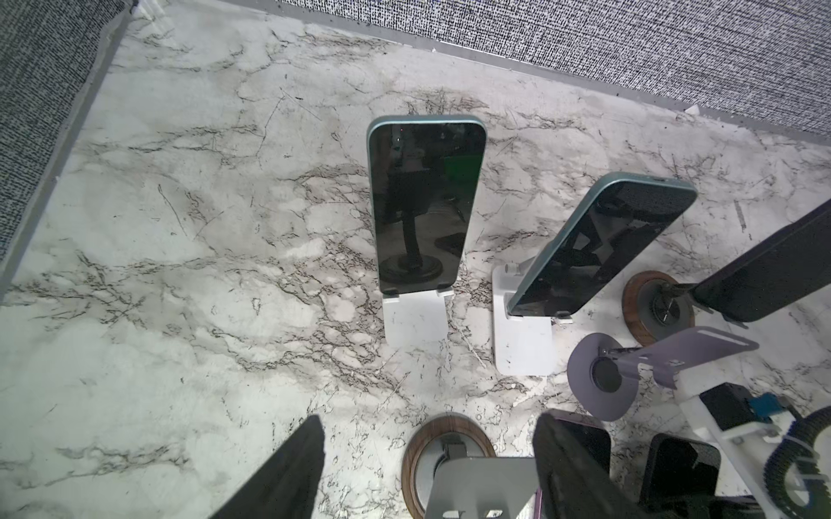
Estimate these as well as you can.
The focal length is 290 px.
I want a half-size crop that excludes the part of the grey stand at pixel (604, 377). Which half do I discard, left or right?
right
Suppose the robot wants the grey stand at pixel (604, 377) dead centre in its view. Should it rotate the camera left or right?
right
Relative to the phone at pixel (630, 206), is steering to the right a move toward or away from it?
toward
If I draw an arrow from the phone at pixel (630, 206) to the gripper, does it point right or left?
left
